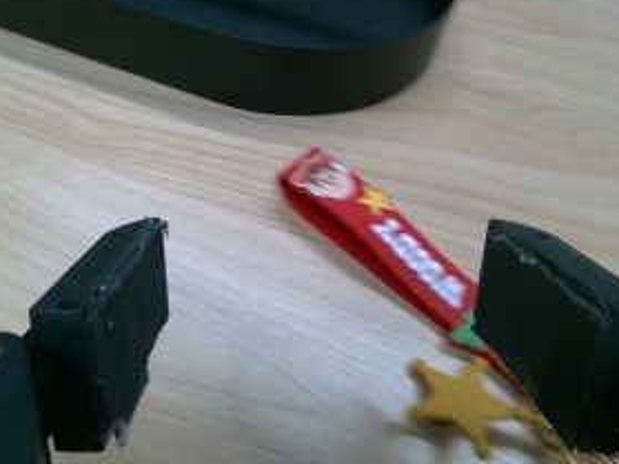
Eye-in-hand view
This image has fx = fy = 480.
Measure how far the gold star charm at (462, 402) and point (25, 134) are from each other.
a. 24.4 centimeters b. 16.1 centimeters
b. 16.1 centimeters
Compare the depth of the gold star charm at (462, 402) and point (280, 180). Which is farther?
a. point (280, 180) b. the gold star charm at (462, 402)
a. point (280, 180)
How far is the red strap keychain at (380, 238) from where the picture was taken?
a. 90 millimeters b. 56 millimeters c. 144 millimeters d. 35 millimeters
c. 144 millimeters
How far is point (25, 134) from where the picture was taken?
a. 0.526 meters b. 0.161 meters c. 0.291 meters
b. 0.161 meters
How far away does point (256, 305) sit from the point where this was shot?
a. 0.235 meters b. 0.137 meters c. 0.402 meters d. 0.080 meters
b. 0.137 meters
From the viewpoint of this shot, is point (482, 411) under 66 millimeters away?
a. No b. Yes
a. No
